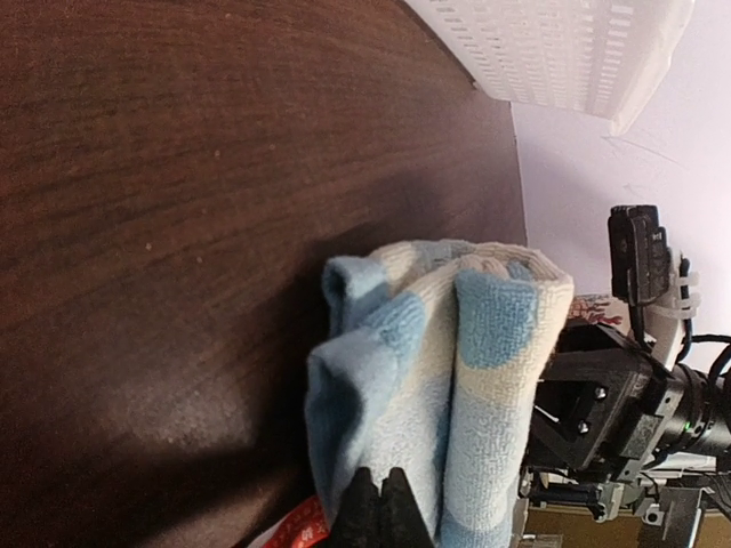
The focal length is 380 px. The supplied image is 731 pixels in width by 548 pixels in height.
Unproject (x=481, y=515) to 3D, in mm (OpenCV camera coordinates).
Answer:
(34, 73, 104)

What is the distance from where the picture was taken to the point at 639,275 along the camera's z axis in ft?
0.548

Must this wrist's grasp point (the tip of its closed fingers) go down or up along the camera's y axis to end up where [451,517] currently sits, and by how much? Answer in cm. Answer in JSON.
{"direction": "down", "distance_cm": 2.2}

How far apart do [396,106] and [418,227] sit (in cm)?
4.9

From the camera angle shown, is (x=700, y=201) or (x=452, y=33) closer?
(x=452, y=33)

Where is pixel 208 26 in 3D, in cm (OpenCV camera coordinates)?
(-3.4, -5.3, 6.1)

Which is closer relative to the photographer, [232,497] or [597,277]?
[232,497]

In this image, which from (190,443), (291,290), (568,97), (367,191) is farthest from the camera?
(568,97)

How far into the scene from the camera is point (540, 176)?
50.0 centimetres

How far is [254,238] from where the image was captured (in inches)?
3.03

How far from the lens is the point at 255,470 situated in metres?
0.075

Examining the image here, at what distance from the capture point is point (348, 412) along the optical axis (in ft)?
0.267

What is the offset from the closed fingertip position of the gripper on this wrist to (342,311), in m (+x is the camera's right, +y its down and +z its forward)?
(-0.009, -0.047, 0.003)

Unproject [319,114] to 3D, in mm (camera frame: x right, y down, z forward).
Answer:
(-15, -46, 96)

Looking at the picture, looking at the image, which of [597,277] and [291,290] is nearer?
[291,290]

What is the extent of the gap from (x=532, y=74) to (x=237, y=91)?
18.5 centimetres

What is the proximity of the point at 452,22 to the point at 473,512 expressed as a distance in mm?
192

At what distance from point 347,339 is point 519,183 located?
1.427 feet

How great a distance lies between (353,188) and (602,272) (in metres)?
0.539

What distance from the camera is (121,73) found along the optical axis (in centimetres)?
4.7

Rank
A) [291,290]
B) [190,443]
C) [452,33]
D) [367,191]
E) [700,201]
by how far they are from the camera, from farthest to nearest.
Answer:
1. [700,201]
2. [452,33]
3. [367,191]
4. [291,290]
5. [190,443]

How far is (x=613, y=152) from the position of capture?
0.451 meters

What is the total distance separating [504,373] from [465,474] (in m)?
0.034

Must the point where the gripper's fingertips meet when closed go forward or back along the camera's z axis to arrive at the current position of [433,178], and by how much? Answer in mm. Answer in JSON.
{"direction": "forward", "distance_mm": 78}

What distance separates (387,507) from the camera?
7.3 cm

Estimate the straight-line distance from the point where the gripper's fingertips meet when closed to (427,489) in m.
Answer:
0.023

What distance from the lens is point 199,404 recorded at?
0.209 ft
